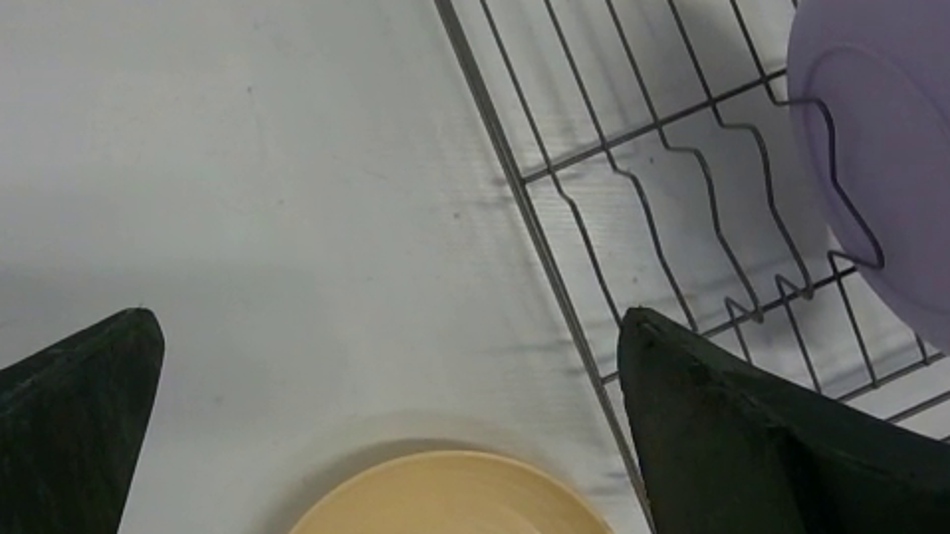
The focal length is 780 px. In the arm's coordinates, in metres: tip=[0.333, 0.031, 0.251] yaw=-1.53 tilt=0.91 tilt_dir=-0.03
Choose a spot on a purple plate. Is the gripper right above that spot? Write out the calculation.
Purple plate: at (917, 30)
Spot straight below the gripper: (365, 280)
Offset right in the picture ~ 0.187 m
Offset up in the picture ~ 0.087 m
Picture right, in the arm's axes = (cos(yaw), sin(yaw)) = (cos(-1.53), sin(-1.53)) = (0.041, -0.999)
Picture up, in the arm's axes = (-sin(yaw), cos(yaw)) = (0.999, 0.041)
Move = offset right * picture right + offset up * picture up = 0.187 * (0.041, -0.999) + 0.087 * (0.999, 0.041) = (0.095, -0.183) m
Goal = tip + move = (0.333, 0.031) + (0.095, -0.183) = (0.428, -0.152) m
Length of the move = sqrt(0.095**2 + (-0.183)**2) = 0.206 m
Lined up (within 0.02 m)? 0.206 >= 0.02, so no
